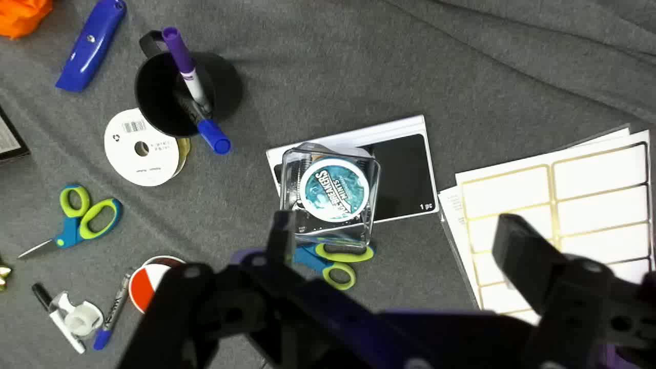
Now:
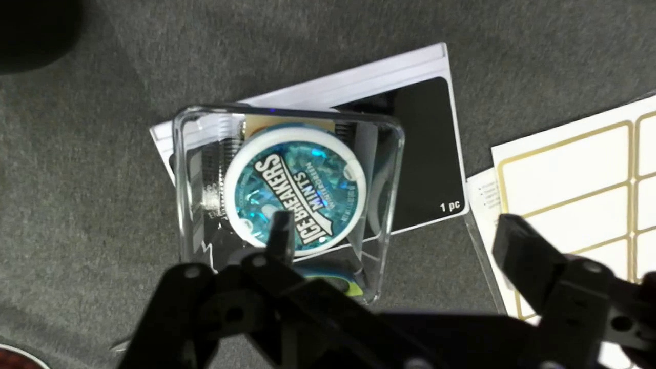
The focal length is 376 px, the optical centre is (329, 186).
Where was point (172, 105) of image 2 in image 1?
[277, 140]
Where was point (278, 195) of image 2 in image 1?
[325, 189]
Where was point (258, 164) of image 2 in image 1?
[317, 174]
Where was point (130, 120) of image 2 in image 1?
[256, 146]
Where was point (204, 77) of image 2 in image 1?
[294, 126]
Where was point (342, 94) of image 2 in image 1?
[364, 140]
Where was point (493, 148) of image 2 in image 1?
[456, 174]
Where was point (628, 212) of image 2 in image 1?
[552, 223]
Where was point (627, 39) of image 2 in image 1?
[542, 116]
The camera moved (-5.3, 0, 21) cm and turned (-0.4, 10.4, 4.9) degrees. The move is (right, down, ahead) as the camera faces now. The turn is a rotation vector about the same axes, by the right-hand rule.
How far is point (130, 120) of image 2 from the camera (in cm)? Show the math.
In image 1: (256, 146)
Lens distortion: small
With the camera's turn undone = (256, 146) rotated by (0.4, -10.4, -4.9) degrees = (178, 151)
Disparity in x = 178 - 130 = 48 px
Pixels from centre = 178 - 329 = -151 px
Depth = (focal length · move right - pixels from centre · move ahead) / disparity = (376 · (-5.3) - (-151) · 21) / 48 = (-1992.8 - (-3171)) / 48 = 1178.2 / 48 = 24.5 cm
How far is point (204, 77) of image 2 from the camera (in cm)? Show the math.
In image 1: (294, 126)
Lens distortion: small
With the camera's turn undone = (294, 126) rotated by (0.4, -10.4, -4.9) degrees = (218, 127)
Disparity in y = 127 - 77 = 50 px
Pixels from centre = 127 - 186 = -59 px
Depth = (focal length · move down - pixels from centre · move ahead) / disparity = (376 · 0 - (-59) · 21) / 50 = (0 - (-1239)) / 50 = 1239 / 50 = 24.8 cm
